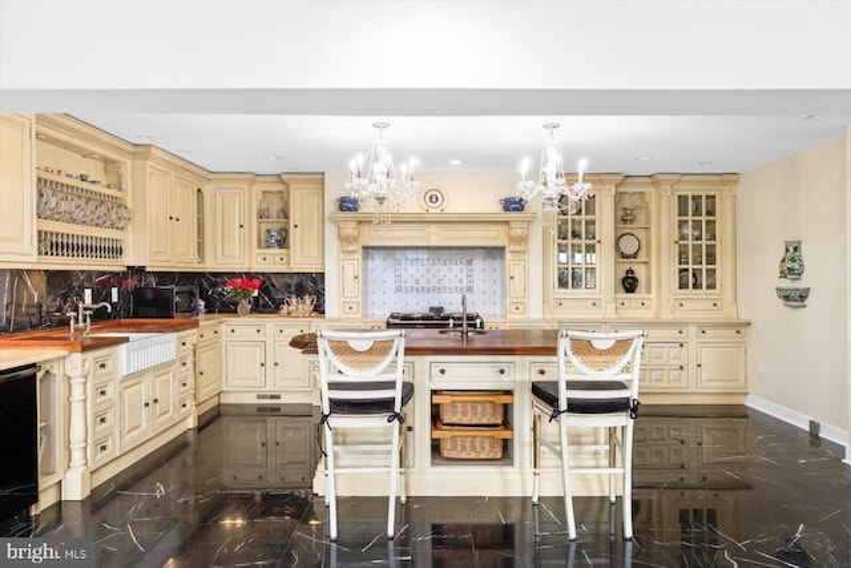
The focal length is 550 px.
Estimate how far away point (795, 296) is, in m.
4.812
